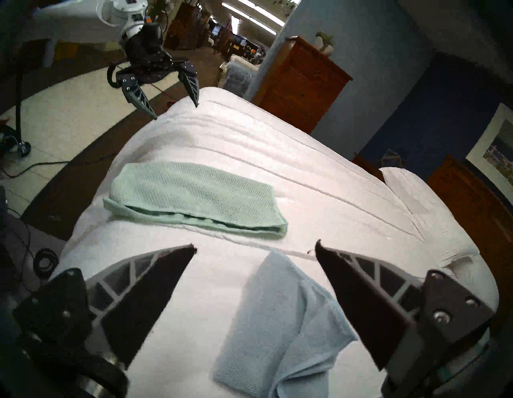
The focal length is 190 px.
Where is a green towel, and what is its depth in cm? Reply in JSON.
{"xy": [171, 192], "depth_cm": 27.6}
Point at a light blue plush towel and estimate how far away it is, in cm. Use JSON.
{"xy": [291, 329], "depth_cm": 18.0}
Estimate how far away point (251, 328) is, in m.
0.172
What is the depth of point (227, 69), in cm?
326.6
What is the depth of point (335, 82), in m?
1.643
